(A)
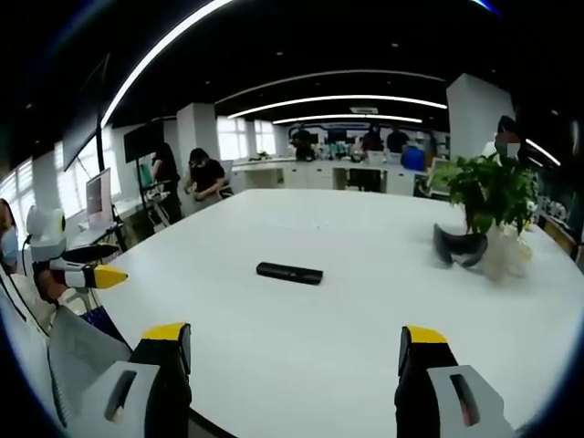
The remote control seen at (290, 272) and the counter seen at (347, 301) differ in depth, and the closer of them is the counter.
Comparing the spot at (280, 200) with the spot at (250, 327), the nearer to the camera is the spot at (250, 327).
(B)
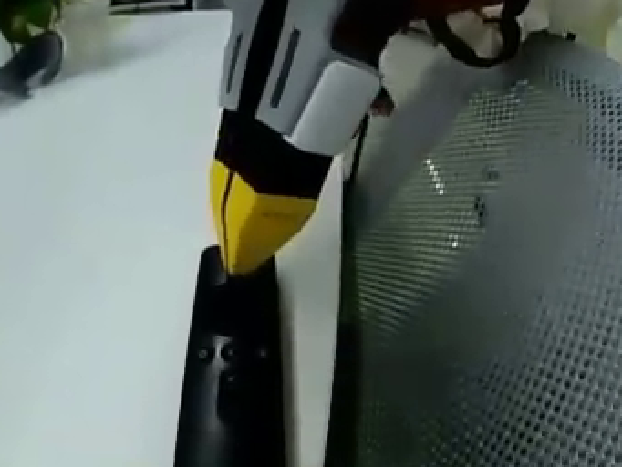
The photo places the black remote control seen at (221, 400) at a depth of 11.0 cm.
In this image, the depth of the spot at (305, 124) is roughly 11.2 cm.
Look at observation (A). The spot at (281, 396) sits 18.1 cm from the camera.
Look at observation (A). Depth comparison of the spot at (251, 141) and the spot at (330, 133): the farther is the spot at (251, 141).
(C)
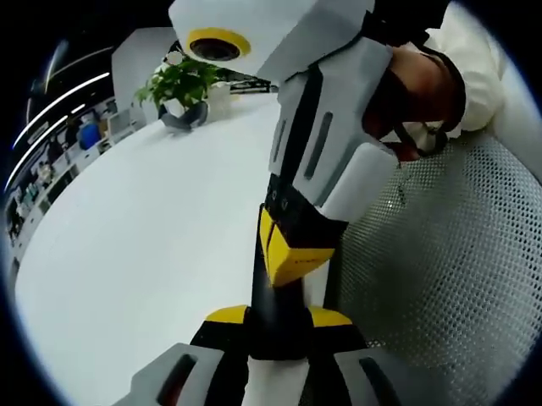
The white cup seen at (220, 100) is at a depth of 50.2 cm.
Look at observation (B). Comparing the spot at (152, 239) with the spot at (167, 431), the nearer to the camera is the spot at (167, 431).
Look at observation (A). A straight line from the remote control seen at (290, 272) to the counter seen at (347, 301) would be 13.9 cm long.
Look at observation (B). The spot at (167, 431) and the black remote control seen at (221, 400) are 3.5 cm apart.
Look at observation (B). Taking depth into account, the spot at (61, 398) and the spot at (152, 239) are 10.6 cm apart.
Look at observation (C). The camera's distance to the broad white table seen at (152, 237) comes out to 17.6 cm.
